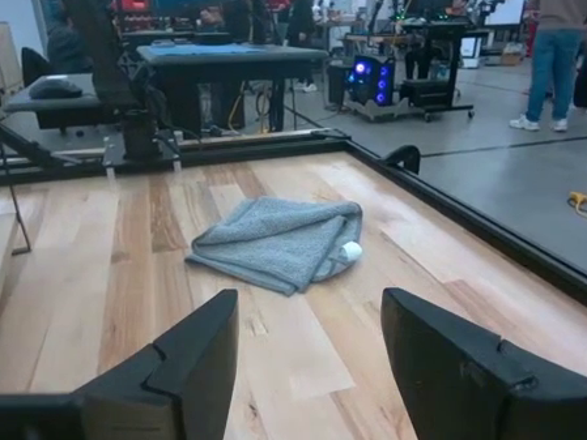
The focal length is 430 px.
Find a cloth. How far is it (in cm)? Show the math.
Pixel: (272, 246)
Opposite edges: (194, 240), (338, 249)
Span in pixels = √((338 - 194)² + (249 - 240)²) = 144 px
True span ≈ 15.2 cm
Depth = focal length · true span / span in pixels = 430 · 15.2 / 144 = 45.4 cm
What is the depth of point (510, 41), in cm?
491.1
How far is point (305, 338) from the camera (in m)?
0.339
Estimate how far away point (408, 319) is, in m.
0.088
